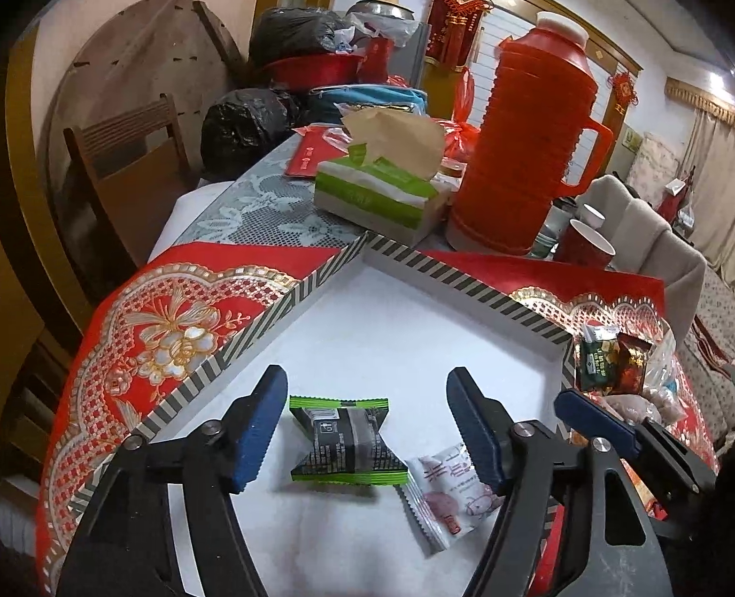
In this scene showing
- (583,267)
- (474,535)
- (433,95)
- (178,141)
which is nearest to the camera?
(474,535)

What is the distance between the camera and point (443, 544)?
0.366 ft

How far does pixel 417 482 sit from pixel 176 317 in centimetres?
22.1

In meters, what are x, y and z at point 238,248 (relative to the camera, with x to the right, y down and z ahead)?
(-0.135, -0.053, 0.279)

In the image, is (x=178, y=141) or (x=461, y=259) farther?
(x=178, y=141)

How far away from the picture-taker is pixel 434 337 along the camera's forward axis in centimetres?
23.6

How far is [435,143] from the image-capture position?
0.995 feet

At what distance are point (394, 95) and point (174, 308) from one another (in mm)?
1131

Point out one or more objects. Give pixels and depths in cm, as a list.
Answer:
- tall red thermos (529,137): 24.0 cm
- green tissue box (378,193): 31.3 cm
- green-and-black snack packet (345,439): 13.0 cm
- wooden chair (145,191): 50.6 cm
- white-and-pink strawberry snack packet (446,495): 13.0 cm

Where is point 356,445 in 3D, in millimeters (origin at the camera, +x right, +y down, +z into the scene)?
(-5, 71, 127)

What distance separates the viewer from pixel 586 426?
0.105 metres

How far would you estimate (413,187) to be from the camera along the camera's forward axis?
1.017 feet

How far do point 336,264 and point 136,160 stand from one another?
73.3 centimetres

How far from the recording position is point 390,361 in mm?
212

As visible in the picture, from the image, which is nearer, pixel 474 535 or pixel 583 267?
pixel 474 535

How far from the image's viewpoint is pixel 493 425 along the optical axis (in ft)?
0.242

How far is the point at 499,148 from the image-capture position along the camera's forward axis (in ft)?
0.868

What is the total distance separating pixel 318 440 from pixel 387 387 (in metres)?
0.078
